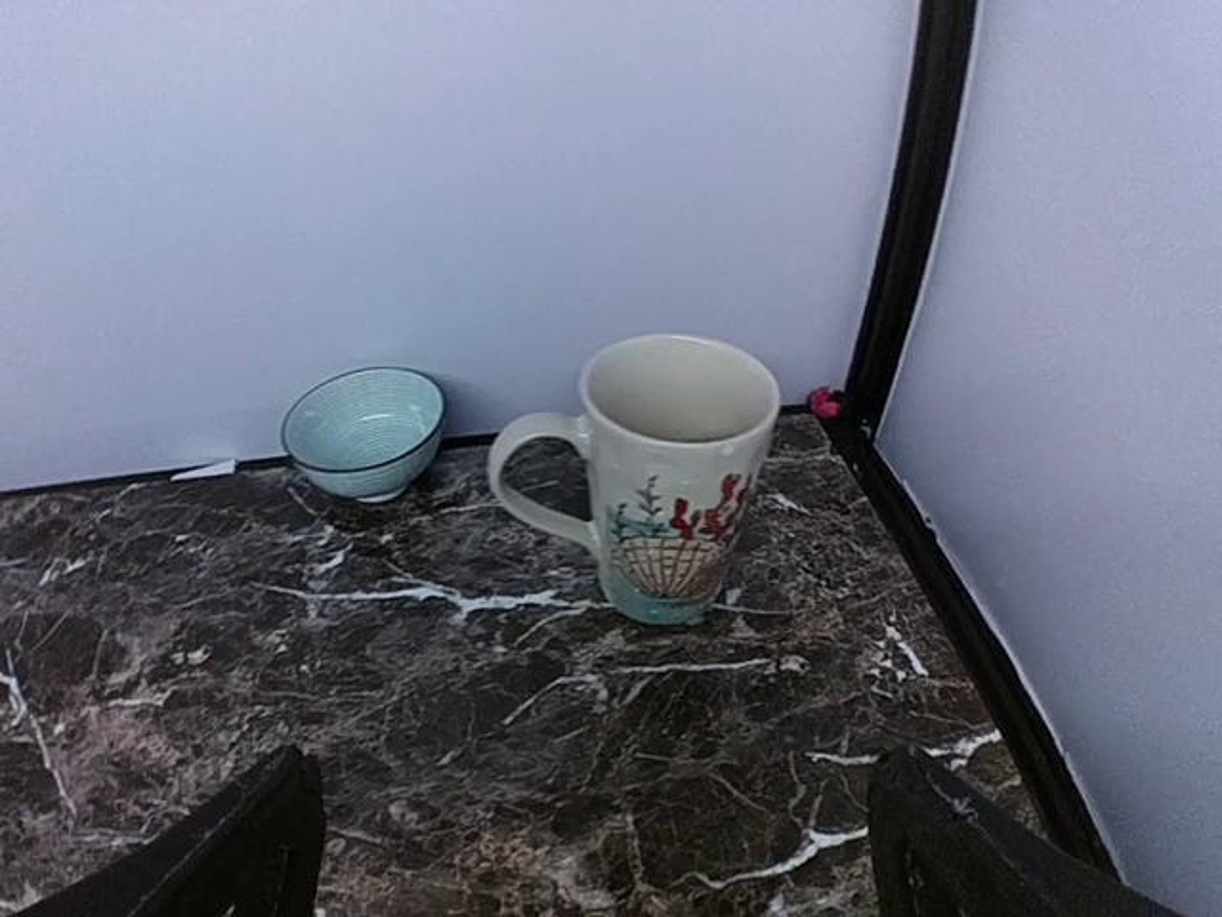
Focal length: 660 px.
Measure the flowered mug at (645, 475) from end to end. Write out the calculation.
True size ~ 12.9 cm
Edge pixels: (583, 545), (752, 358)
Apparent size = sqrt((752 - 583)**2 + (545 - 358)**2) = 252 px
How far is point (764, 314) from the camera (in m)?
0.491
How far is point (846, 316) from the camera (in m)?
0.504
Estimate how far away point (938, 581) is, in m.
0.381
